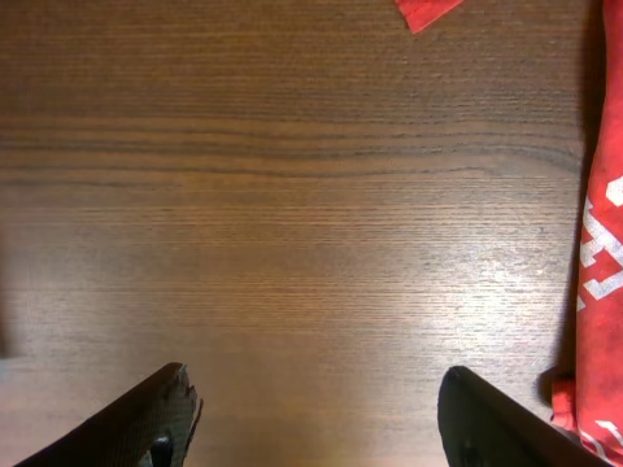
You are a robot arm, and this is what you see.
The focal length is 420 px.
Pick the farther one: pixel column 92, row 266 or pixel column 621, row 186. Pixel column 92, row 266.
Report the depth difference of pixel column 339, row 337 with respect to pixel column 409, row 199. 4.3 cm.
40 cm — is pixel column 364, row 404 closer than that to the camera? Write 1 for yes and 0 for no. 1
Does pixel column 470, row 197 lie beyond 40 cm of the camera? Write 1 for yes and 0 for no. 0
